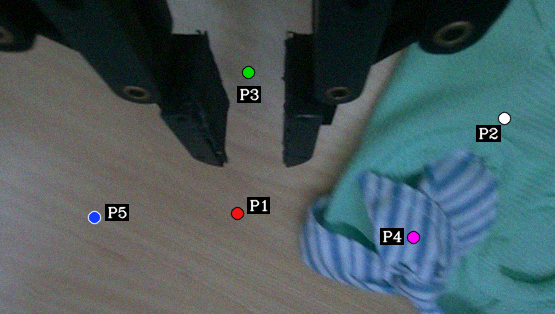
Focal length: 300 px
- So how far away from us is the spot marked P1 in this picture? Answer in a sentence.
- The spot marked P1 has a depth from the camera of 6.3 in.
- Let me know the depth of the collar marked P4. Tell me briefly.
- The collar marked P4 sits 5.3 in from the camera.
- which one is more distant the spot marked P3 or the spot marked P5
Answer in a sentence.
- Of the spot marked P3 and the spot marked P5, the more distant from the viewpoint is the spot marked P5.
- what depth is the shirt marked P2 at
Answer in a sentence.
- Looking through the camera, the shirt marked P2 is about 4.9 in away.
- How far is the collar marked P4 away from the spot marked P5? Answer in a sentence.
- The distance of the collar marked P4 from the spot marked P5 is about 6.4 in.
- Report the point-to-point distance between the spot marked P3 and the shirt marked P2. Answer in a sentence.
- As the crow flies, the spot marked P3 to the shirt marked P2 is 4.3 in.
